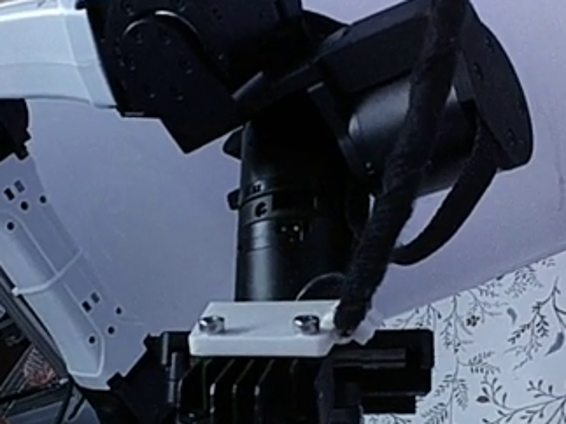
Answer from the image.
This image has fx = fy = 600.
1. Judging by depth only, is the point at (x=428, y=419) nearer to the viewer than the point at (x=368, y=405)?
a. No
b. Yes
a.
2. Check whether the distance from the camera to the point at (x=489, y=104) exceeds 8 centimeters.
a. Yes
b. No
a.
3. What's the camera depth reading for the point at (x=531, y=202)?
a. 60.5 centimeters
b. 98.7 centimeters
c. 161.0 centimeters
a.
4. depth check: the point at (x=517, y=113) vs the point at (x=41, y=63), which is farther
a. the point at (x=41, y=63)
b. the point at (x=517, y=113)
a.
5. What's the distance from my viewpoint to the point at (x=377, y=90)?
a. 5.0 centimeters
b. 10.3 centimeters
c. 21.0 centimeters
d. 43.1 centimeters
c.
